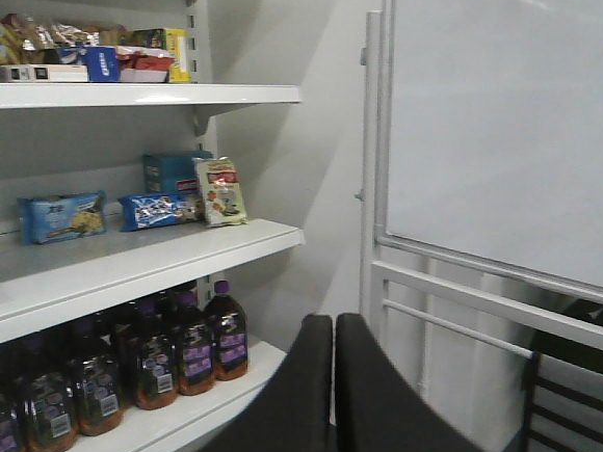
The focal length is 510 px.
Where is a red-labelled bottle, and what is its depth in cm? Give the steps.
Position in the image: (225, 315)
Edges: (219, 282), (236, 377)
Apparent span = √((236 − 219)² + (377 − 282)²) = 97 px
Physical span ≈ 21.1 cm
Distance from the camera = focal length × physical span ÷ apparent span = 510 × 21.1 ÷ 97 = 110.9 cm
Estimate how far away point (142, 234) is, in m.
1.110
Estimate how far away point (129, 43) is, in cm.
103.6
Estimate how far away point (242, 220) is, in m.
1.204
